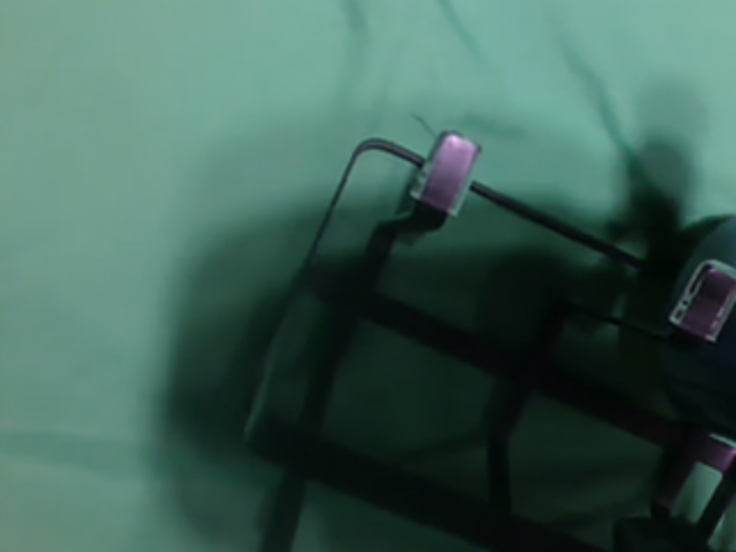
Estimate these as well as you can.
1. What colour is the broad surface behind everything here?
It is a pale green, slightly bluish colour.
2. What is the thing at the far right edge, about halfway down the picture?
It is a dark, rounded object with a shiny purple, silver-edged piece in front of it.
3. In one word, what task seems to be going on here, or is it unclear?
Unclear
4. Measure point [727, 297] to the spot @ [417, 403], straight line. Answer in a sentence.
From point [727, 297] to the spot @ [417, 403] it is 18.2cm.
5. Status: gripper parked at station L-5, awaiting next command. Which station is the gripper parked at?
Station L-5
